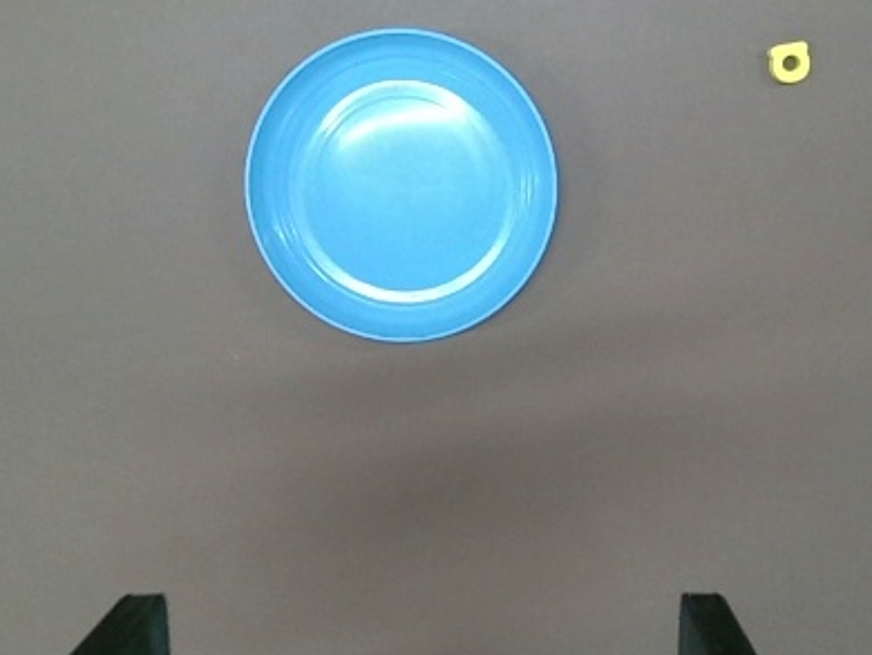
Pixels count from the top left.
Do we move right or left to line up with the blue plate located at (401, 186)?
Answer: left
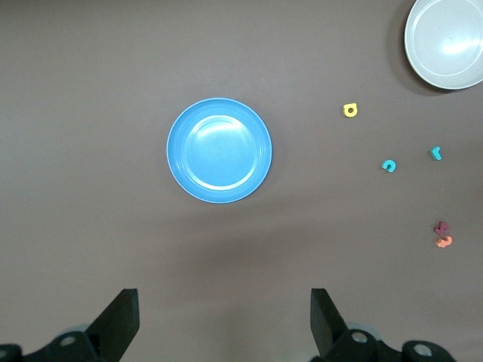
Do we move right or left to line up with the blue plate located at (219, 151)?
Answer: left
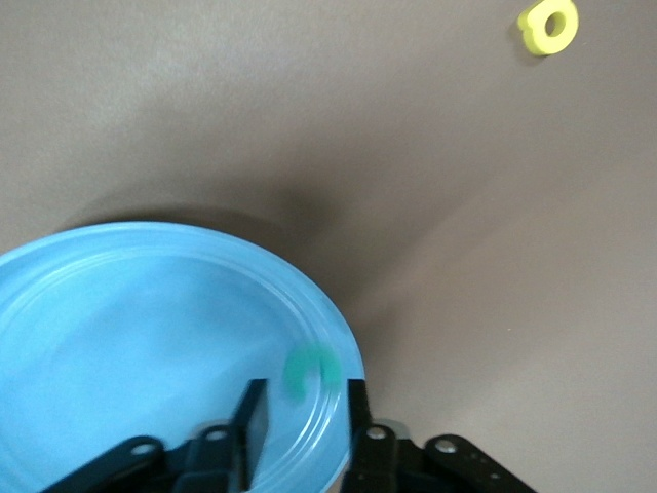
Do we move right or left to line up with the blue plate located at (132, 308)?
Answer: left
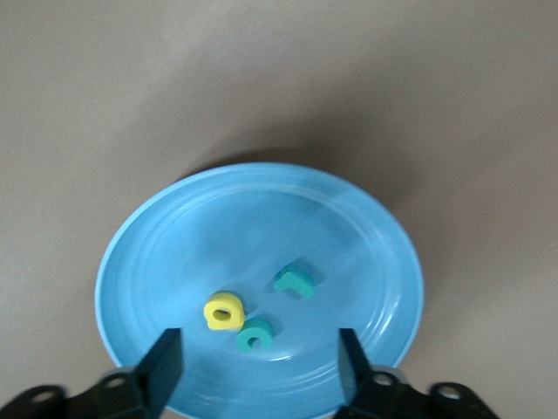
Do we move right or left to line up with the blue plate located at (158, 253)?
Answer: left
